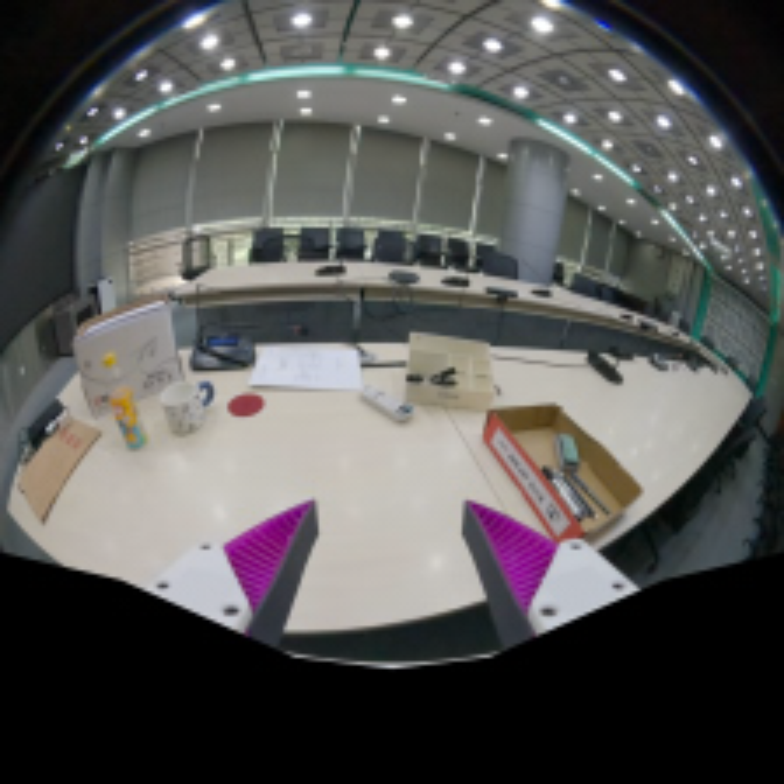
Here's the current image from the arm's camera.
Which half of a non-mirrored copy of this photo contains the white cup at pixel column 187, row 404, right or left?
left
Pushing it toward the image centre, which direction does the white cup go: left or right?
right
